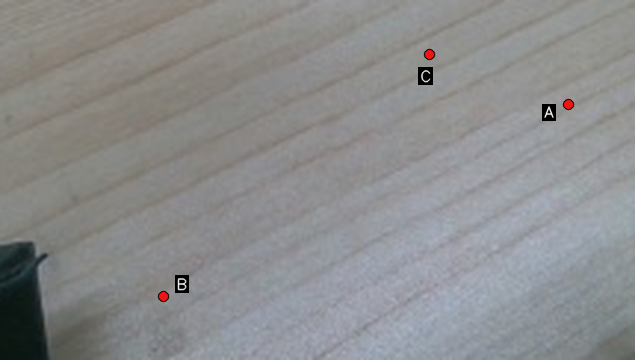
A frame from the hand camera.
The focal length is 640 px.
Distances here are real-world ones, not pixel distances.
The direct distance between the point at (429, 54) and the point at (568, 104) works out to 1 inch.
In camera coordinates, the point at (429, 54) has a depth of 5 inches.
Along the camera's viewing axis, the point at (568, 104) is 5 inches out.
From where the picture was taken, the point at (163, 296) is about 4 inches away.
